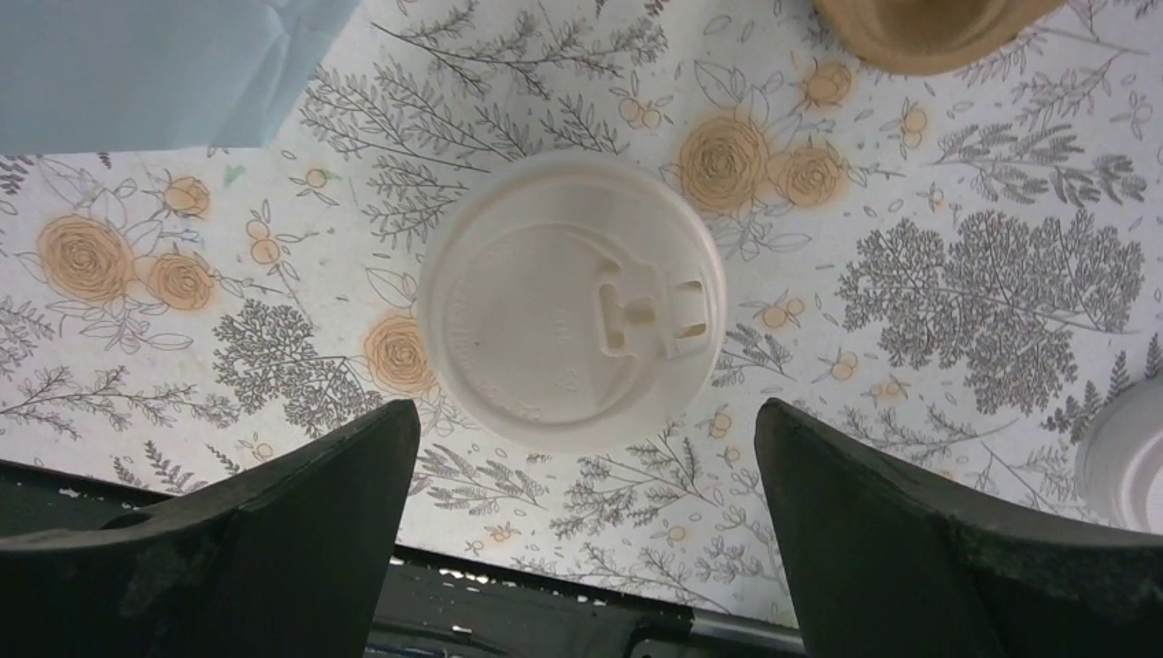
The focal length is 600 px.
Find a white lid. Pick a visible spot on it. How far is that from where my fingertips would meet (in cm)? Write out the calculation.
Where the fingertips would meet: at (584, 408), depth: about 14.9 cm
White lid: at (571, 302), depth: about 15.9 cm
Forward = object depth - fingertip depth = 15.9 - 14.9 = 1.0 cm
Right of the fingertips: about -0.3 cm
Down from the fingertips: about -2.7 cm
Straight-line distance = sqrt(forward^2 + right^2 + down^2) = sqrt(1.0^2 + (-0.3)^2 + (-2.7)^2) = 2.9 cm
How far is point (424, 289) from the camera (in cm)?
16.0
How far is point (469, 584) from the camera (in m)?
0.327
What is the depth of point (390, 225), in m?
0.268
